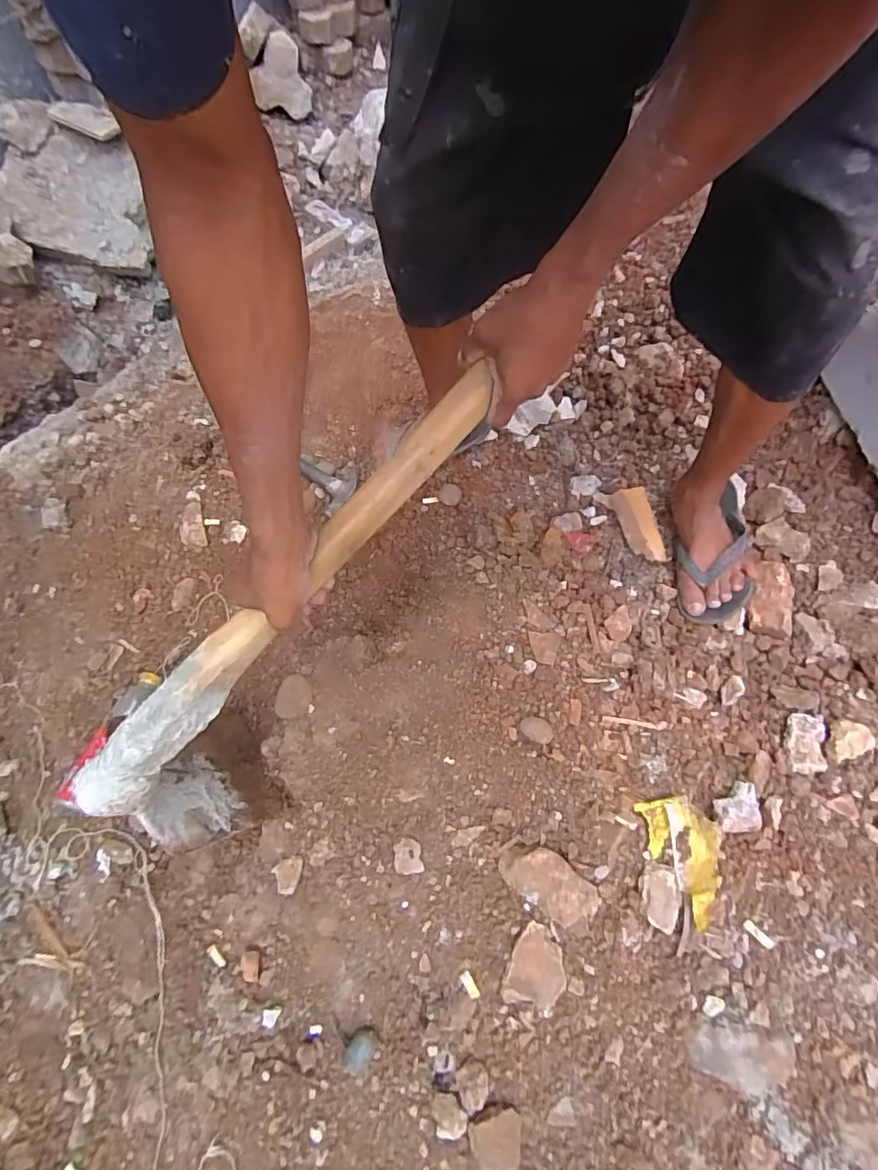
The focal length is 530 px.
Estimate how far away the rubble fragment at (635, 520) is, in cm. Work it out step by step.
Edge pixels: (626, 488), (654, 563)
True size: about 13.0 cm
Apparent size = sqrt((654 - 626)^2 + (563 - 488)^2) = 80 px
Depth = focal length * true size / apparent size = 530 * 13.0 / 80 = 86.1 cm
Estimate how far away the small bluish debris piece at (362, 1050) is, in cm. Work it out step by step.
Edge pixels: (367, 1028), (352, 1073)
True size: about 5.2 cm
Apparent size = sqrt((367 - 352)^2 + (1073 - 1028)^2) = 47 px
Depth = focal length * true size / apparent size = 530 * 5.2 / 47 = 58.6 cm
